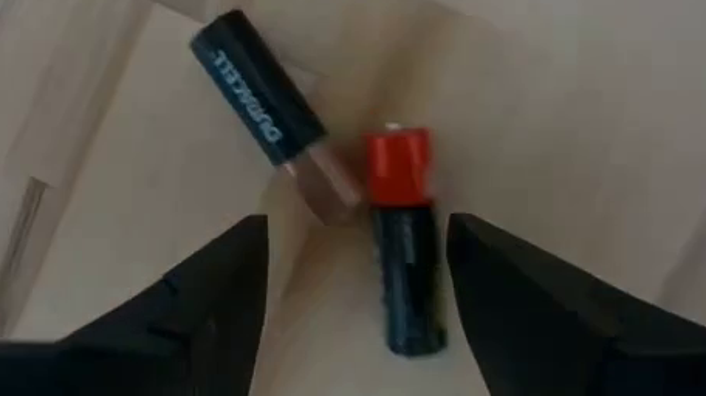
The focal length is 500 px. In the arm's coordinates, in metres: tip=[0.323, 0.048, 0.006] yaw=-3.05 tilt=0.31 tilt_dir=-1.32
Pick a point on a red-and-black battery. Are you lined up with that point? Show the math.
Red-and-black battery: pixel (400, 147)
Going straight down, the gripper lands at: (353, 231)
Offset right in the image ≈ 0.009 m
Offset up in the image ≈ 0.020 m
Image right, in the arm's axes = (cos(yaw), sin(yaw)) = (cos(-3.05), sin(-3.05)) = (-0.996, -0.091)
Image up, in the arm's axes = (-sin(yaw), cos(yaw)) = (0.091, -0.996)
Move = offset right × image right + offset up × image up = 0.009 × (-0.996, -0.091) + 0.020 × (0.091, -0.996) = (-0.007, -0.021) m
New position = tip + move = (0.323, 0.048) + (-0.007, -0.021) = (0.316, 0.027) m
Distance to move = √((-0.007)² + (-0.021)²) = 0.022 m
Lined up (within 0.02 m)? 0.022 ≥ 0.02, so no
